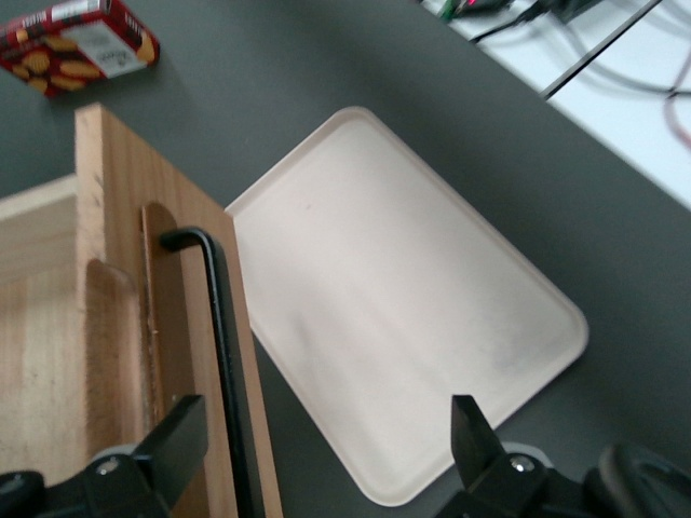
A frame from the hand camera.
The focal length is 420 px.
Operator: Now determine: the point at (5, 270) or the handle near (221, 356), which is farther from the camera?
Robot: The point at (5, 270)
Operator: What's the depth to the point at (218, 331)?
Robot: Approx. 186 mm
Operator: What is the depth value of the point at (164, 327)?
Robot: Approx. 184 mm
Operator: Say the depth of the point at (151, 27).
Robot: Approx. 660 mm
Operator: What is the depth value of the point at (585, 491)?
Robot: Approx. 91 mm
